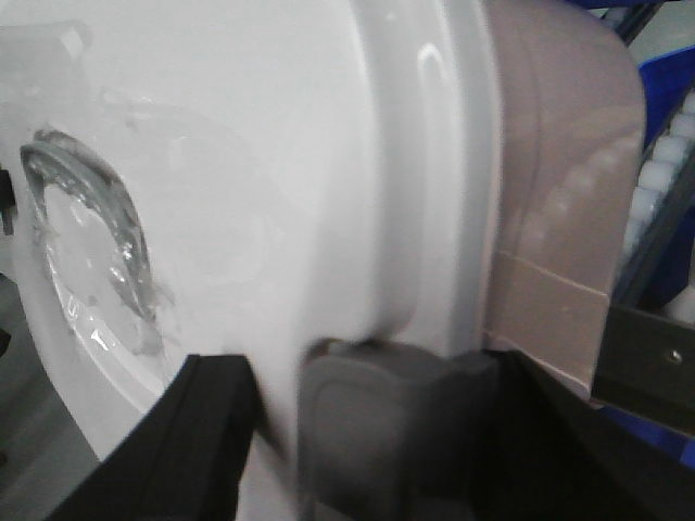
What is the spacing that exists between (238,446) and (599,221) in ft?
0.28

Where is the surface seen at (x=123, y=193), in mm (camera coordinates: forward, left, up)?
(153, 64, 14)

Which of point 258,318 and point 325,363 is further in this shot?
point 258,318

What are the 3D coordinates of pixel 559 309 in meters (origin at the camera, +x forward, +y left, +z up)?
(0.115, -0.045, -0.014)

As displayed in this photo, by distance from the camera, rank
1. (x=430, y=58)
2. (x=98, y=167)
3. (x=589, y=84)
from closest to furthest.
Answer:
(x=430, y=58)
(x=589, y=84)
(x=98, y=167)

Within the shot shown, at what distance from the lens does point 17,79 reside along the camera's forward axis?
0.19 m

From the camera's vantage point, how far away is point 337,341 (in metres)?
0.09

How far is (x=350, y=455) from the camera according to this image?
0.09 meters

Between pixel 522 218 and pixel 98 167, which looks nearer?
pixel 522 218

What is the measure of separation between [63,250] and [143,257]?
0.245 ft

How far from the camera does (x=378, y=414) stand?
0.08 meters

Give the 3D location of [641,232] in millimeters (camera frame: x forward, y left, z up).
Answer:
(384, -208, 7)

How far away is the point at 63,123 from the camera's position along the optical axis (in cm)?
16.9

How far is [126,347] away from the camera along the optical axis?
192mm

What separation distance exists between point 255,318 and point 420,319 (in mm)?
39

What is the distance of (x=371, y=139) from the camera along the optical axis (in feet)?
0.27

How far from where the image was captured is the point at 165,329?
159 mm

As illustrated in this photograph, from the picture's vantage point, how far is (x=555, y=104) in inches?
3.85

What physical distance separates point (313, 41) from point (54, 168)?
129mm

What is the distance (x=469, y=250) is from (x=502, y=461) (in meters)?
0.04

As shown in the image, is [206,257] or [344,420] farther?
[206,257]

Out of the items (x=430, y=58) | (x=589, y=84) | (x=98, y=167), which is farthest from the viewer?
(x=98, y=167)
